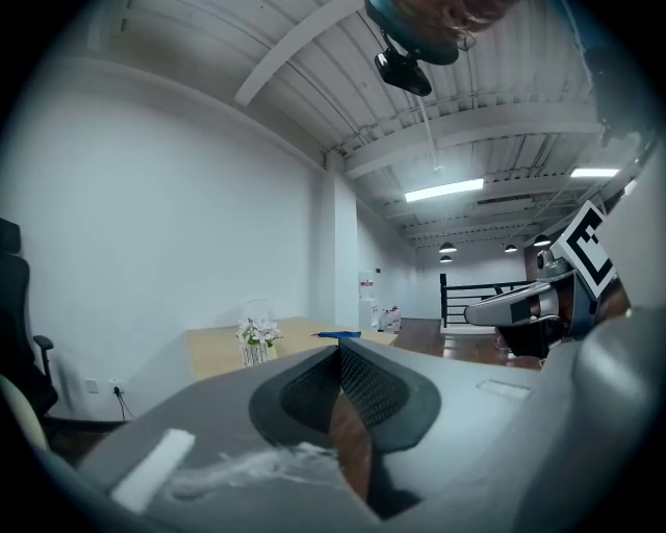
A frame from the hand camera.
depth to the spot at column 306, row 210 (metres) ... 1.76
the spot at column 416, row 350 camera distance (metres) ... 2.10
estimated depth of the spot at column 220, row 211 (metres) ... 1.02
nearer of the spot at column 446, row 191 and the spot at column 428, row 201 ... spot at column 446, row 191
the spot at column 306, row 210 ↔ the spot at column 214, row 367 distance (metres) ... 1.66
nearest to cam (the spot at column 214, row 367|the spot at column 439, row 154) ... spot at column 214, row 367
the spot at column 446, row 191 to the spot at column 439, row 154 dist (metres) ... 0.65
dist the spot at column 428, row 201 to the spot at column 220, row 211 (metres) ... 3.73
